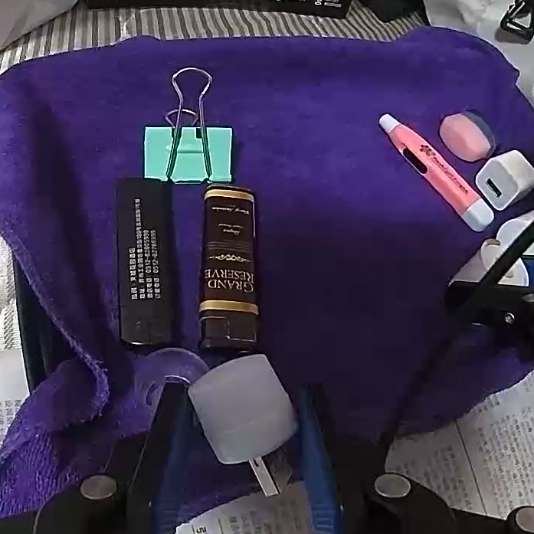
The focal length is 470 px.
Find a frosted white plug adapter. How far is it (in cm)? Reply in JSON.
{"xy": [244, 409], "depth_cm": 11.1}
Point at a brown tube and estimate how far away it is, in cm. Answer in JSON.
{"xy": [229, 275], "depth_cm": 19.0}
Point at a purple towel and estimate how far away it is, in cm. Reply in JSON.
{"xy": [327, 237], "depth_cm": 22.1}
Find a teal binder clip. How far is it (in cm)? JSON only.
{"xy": [189, 149], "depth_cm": 21.4}
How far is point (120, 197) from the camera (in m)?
0.198
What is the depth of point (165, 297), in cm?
18.0
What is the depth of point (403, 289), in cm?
21.4
